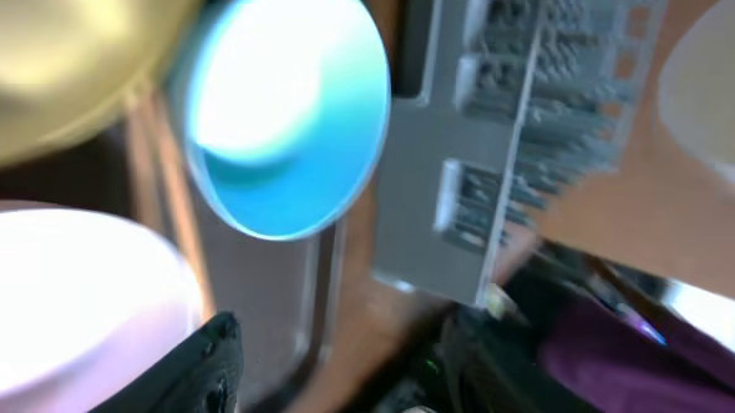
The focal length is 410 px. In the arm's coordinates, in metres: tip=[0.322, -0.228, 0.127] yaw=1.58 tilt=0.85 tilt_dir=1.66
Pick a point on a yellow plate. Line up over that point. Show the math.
Yellow plate: pixel (57, 31)
Where the gripper would land: (109, 186)
Offset right in the image ~ -0.006 m
Offset up in the image ~ 0.064 m
Image right, in the arm's axes = (cos(yaw), sin(yaw)) = (cos(1.58), sin(1.58)) = (-0.009, 1.000)
Image up, in the arm's axes = (-sin(yaw), cos(yaw)) = (-1.000, -0.009)
Move = offset right * image right + offset up * image up = -0.006 * (-0.009, 1.000) + 0.064 * (-1.000, -0.009) = (-0.064, -0.007) m
Goal = tip + move = (0.322, -0.228) + (-0.064, -0.007) = (0.258, -0.235) m
Distance to move = sqrt((-0.064)**2 + (-0.007)**2) = 0.064 m
Lined up to begin with (within 0.02 m)? 0.064 >= 0.02, so no
